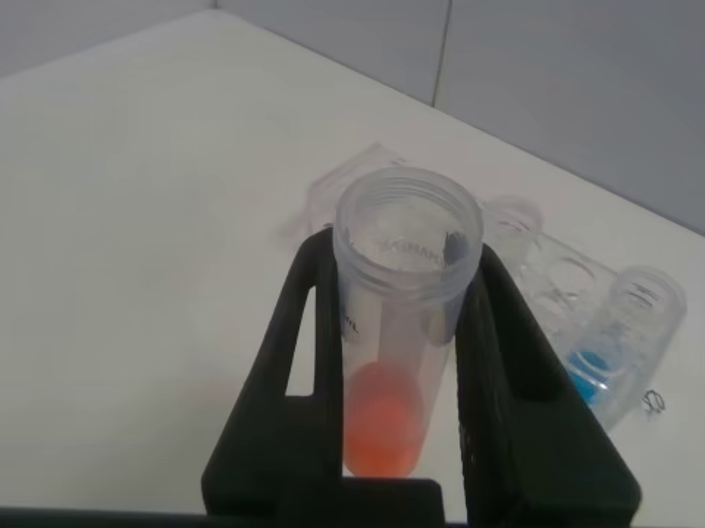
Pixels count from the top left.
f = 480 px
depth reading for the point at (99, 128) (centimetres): 49.9
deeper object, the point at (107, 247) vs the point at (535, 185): point at (535, 185)
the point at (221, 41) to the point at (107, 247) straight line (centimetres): 37.1
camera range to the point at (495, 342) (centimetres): 9.1
